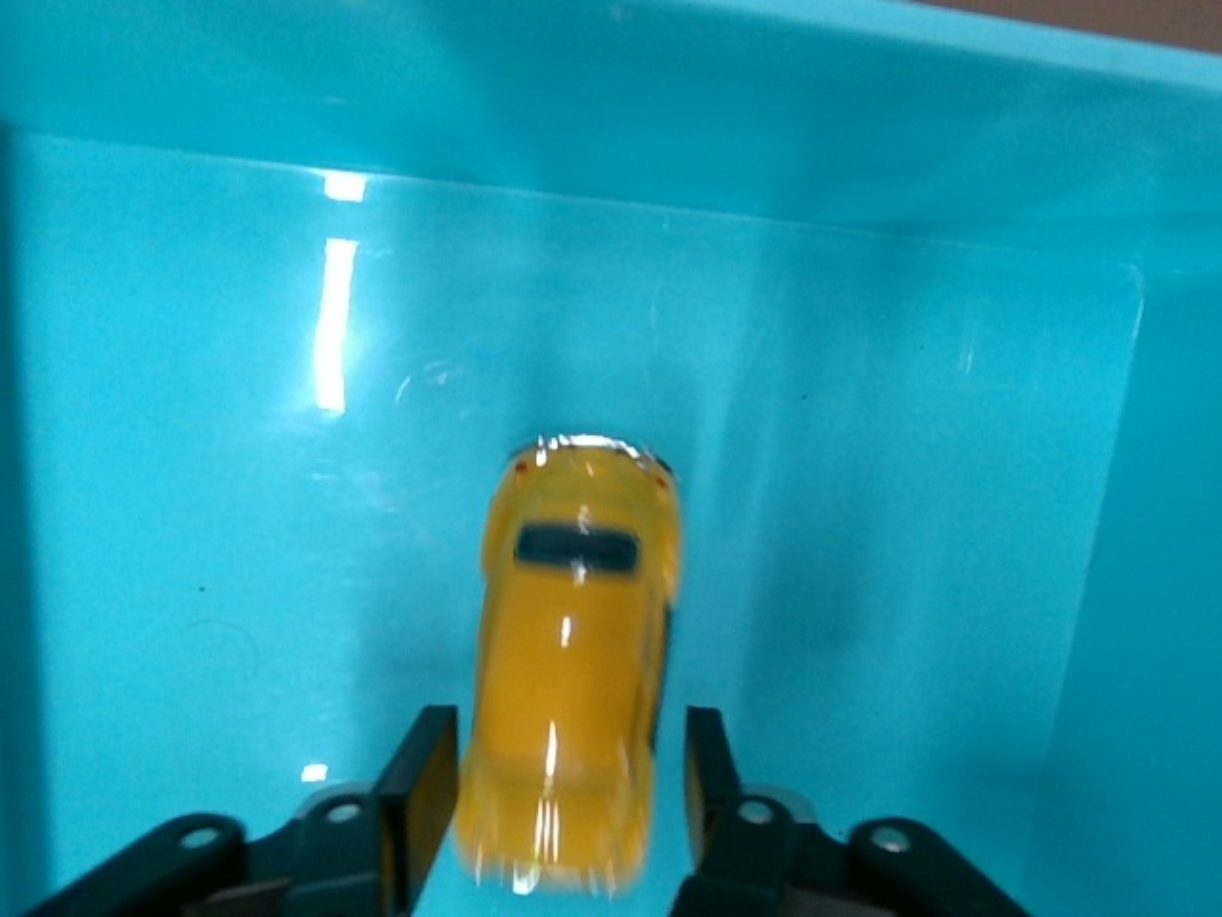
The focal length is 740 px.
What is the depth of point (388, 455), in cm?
18.7
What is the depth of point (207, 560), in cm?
18.6
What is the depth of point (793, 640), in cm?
21.4
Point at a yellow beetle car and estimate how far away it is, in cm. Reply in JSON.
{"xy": [583, 535], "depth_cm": 15.2}
